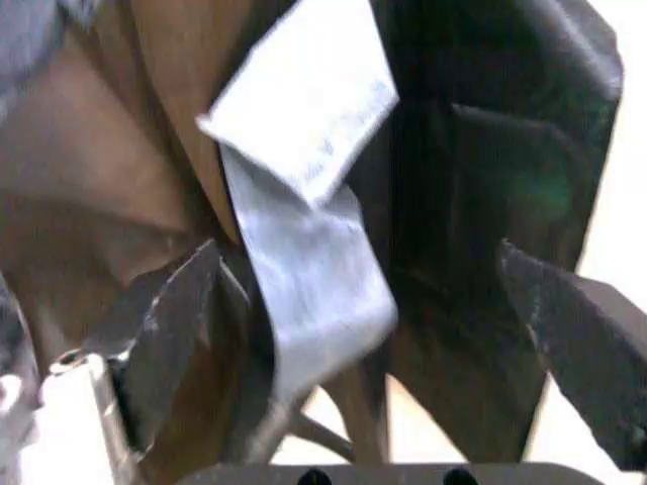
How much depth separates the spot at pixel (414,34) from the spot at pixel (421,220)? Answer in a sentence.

Behind the spot at pixel (414,34), at a greater camera distance, sits the spot at pixel (421,220), by 4.3 cm.

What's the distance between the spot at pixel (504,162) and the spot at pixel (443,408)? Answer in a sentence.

A straight line from the spot at pixel (504,162) to the spot at pixel (443,408) would be 18.7 cm long.

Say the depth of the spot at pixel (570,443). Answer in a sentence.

The camera depth at the spot at pixel (570,443) is 30.0 cm.

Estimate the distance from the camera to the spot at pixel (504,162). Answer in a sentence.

The spot at pixel (504,162) sits 20.7 cm from the camera.

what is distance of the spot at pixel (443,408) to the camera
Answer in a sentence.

The range from the camera to the spot at pixel (443,408) is 30.9 cm.

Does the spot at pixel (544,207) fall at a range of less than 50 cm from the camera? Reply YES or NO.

YES

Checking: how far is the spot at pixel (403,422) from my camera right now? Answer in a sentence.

The range from the camera to the spot at pixel (403,422) is 41.3 cm.

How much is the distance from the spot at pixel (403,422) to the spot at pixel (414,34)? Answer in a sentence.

The 3D distance between the spot at pixel (403,422) and the spot at pixel (414,34) comes to 34.0 cm.

